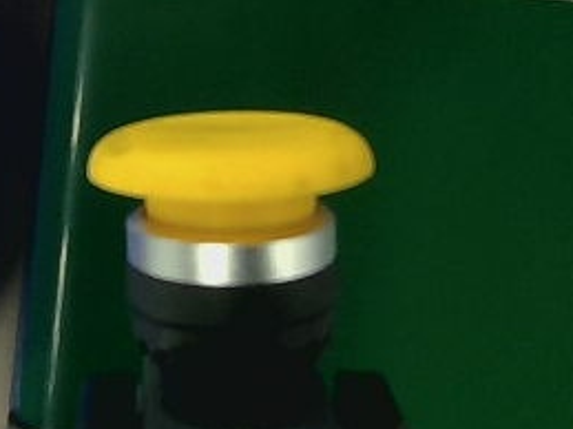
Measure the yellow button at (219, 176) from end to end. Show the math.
Actual size ~ 3.9 cm
Endpoints: (89, 176), (366, 176)
Size in pixels = 366 - 89 = 277 px
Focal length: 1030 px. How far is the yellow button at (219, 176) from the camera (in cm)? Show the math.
Distance = focal length * actual size / size in pixels = 1030 * 3.9 / 277 = 14.5 cm
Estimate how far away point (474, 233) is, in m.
0.308
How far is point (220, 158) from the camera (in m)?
0.135
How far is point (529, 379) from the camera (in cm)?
30.9
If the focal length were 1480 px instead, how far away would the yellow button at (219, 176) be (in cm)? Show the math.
Distance = focal length * actual size / size in pixels = 1480 * 3.9 / 277 = 20.8 cm
